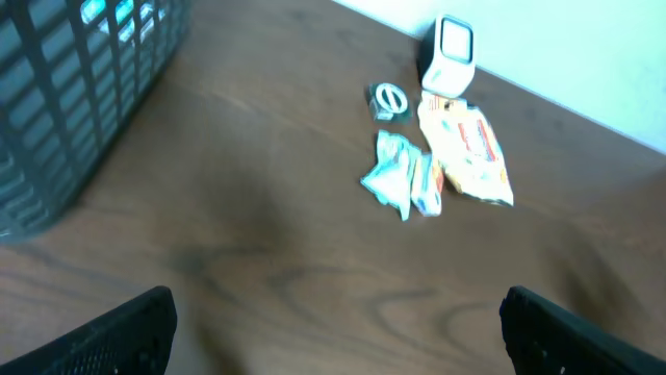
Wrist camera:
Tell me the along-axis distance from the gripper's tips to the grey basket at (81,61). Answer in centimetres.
16.0 centimetres
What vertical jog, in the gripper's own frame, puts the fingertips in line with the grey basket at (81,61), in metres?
up 0.050 metres
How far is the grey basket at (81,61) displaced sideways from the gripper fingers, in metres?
left 0.165 metres
